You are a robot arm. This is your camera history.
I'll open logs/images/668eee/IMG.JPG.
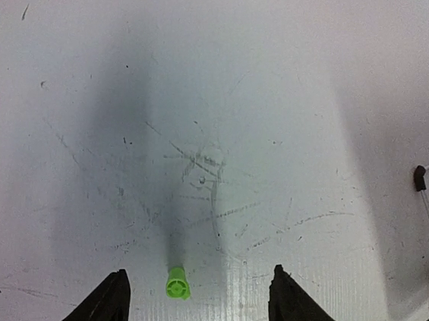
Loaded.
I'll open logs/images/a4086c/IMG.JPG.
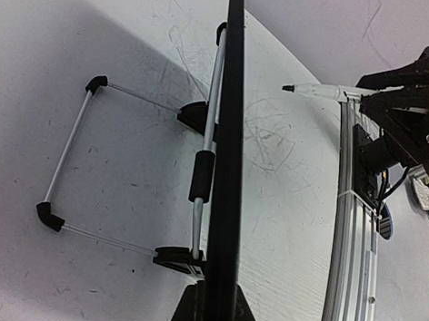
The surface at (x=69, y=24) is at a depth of 30.1 cm.
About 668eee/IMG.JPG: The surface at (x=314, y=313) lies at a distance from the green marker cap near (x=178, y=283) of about 8.4 cm.
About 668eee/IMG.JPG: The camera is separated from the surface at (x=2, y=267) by 14.3 cm.
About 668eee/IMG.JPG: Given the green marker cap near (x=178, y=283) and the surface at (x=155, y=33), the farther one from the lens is the surface at (x=155, y=33).
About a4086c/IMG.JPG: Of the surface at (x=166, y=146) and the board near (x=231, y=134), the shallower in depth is the board near (x=231, y=134).
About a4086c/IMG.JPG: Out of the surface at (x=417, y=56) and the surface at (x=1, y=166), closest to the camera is the surface at (x=1, y=166).
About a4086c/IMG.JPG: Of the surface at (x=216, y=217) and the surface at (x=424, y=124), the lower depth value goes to the surface at (x=216, y=217).
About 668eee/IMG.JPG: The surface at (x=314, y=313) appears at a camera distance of 6.4 cm.
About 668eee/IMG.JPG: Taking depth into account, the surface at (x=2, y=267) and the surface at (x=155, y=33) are 23.8 cm apart.
